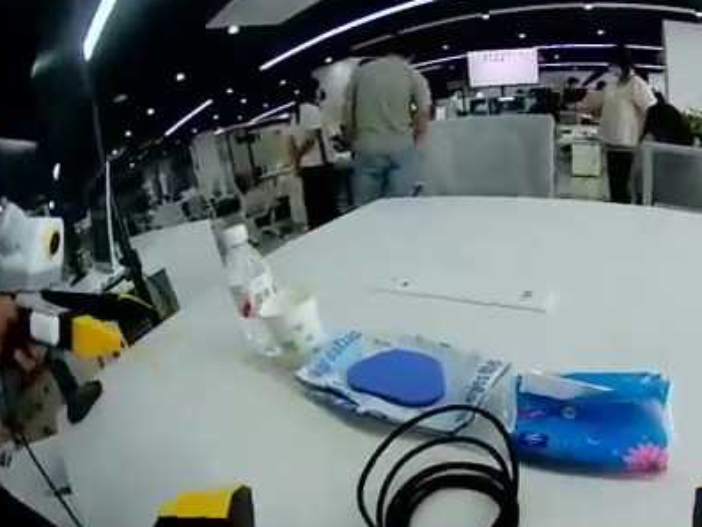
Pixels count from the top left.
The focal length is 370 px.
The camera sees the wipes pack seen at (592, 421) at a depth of 23.1 cm.
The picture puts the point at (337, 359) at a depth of 43.4 cm.
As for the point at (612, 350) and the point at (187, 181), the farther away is the point at (187, 181).
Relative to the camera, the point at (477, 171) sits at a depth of 124.4 cm.
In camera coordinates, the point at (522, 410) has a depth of 26.9 cm.
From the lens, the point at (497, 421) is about 27.1 cm away.
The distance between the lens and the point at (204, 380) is 51.2 cm.
